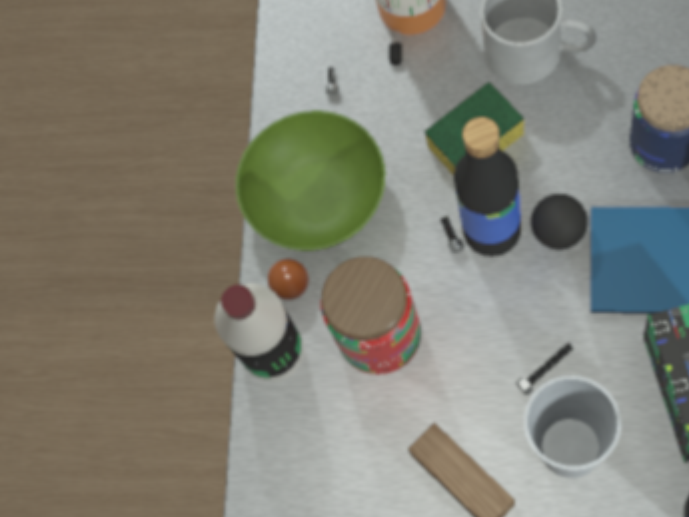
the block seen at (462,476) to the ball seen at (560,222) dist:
0.9ft
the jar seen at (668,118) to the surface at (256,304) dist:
1.4ft
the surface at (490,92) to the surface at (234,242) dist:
3.2ft
